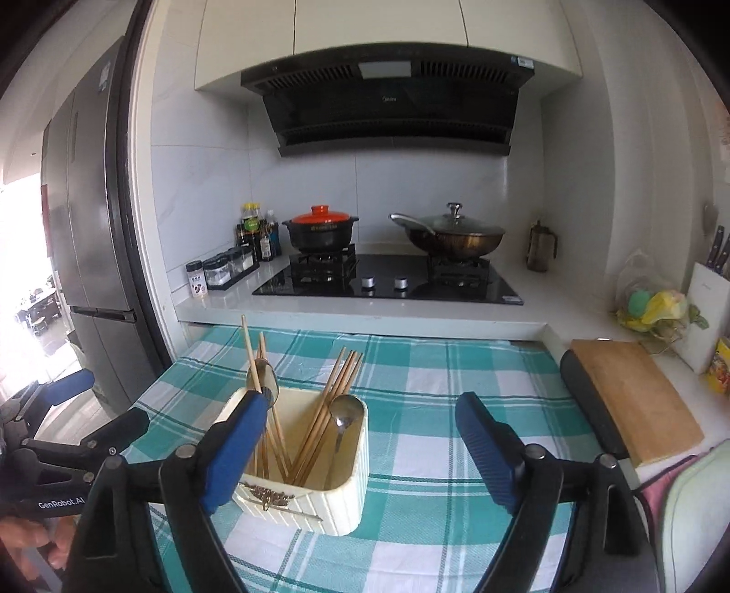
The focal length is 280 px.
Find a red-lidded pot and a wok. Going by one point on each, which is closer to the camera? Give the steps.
Red-lidded pot: pixel (323, 229), depth ≈ 80.8 cm
Wok: pixel (452, 235), depth ≈ 68.4 cm
Compare the depths: 68.4 < 80.8
Answer: wok
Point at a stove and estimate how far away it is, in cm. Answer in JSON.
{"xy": [351, 274], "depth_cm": 88.1}
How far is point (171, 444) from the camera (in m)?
0.35
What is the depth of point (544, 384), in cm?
45.4
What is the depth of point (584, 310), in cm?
59.7
